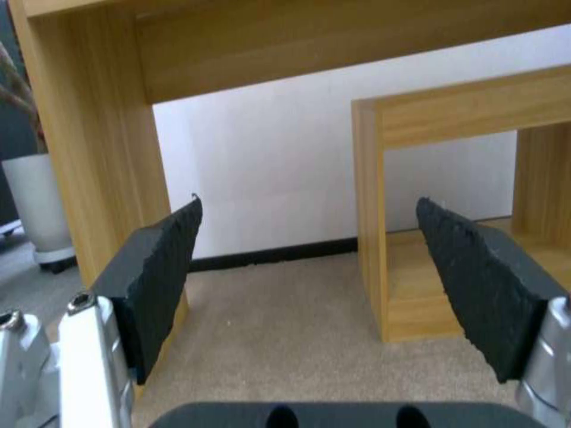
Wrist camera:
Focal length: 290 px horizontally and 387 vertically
Taking pixel (285, 66) as the reference, pixel (508, 154) is farther away by 253 millimeters.
The camera sees pixel (426, 280) at a depth of 781 millimeters.
The 3D distance between pixel (285, 66) and pixel (17, 84) comes to 1507 millimeters.
The camera sees pixel (328, 207) at a depth of 1163 millimeters.
